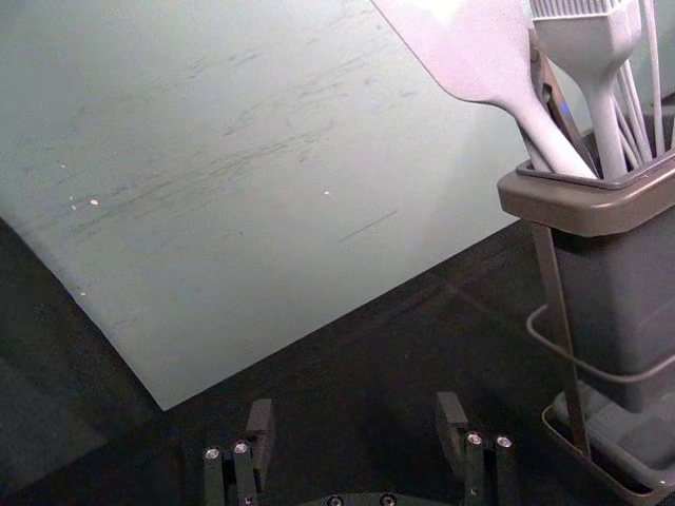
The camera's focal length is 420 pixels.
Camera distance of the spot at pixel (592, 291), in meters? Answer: I'd estimate 0.174 meters.
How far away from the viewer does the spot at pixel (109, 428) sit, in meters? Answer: The spot at pixel (109, 428) sits about 0.611 meters away.
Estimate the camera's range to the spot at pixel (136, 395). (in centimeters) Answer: Looks like 64.2 centimeters.
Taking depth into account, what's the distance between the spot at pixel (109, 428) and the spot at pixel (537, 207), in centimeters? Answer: About 67.7 centimeters apart.
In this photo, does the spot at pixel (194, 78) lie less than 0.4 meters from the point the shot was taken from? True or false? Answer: False
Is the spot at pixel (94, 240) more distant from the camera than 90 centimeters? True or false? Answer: False
